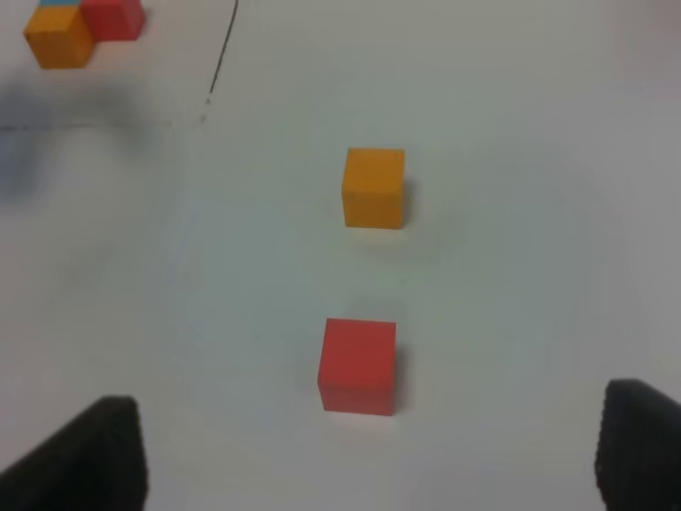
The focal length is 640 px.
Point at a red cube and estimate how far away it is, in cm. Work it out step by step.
Position in the image: (355, 380)
Opposite edges: (354, 412), (360, 320)
Apparent size = √((360 - 354)² + (412 - 320)²) = 92 px
Actual size ≈ 5.4 cm
Distance from the camera = focal length · actual size / apparent size = 640 · 5.4 / 92 = 37.6 cm
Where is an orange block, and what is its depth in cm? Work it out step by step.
Position in the image: (375, 170)
Opposite edges: (372, 148), (372, 227)
Apparent size = 227 - 148 = 79 px
Actual size ≈ 5.5 cm
Distance from the camera = focal length · actual size / apparent size = 640 · 5.5 / 79 = 44.6 cm
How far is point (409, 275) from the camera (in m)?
0.44
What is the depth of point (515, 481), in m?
0.35
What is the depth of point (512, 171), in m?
0.49
